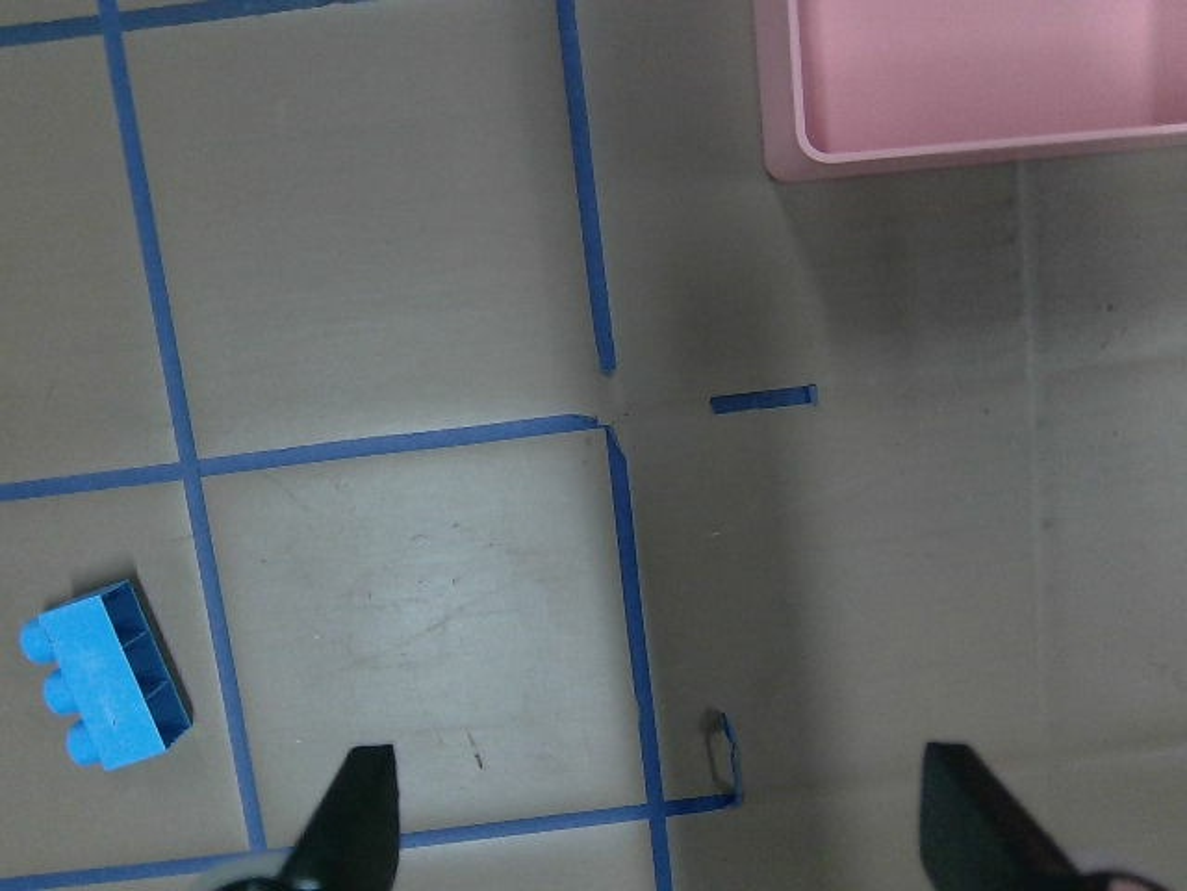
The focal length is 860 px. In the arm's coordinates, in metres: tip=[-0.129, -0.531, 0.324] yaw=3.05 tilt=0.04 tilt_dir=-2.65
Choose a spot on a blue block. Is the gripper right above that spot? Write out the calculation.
Blue block: at (114, 682)
Where the gripper would land: (607, 495)
Gap right in the image: about -0.273 m
Gap up in the image: about -0.091 m
Image right, in the arm's axes = (cos(yaw), sin(yaw)) = (cos(3.05), sin(3.05)) = (-0.996, 0.091)
Image up, in the arm's axes = (-sin(yaw), cos(yaw)) = (-0.091, -0.996)
Move = gap right * image right + gap up * image up = -0.273 * (-0.996, 0.091) + (-0.091) * (-0.091, -0.996) = (0.280, 0.066) m
Target = tip + move = (-0.129, -0.531) + (0.280, 0.066) = (0.151, -0.465) m
Length of the move = sqrt(0.280^2 + 0.066^2) = 0.288 m
Lined up (within 0.02 m)? 0.288 >= 0.02, so no
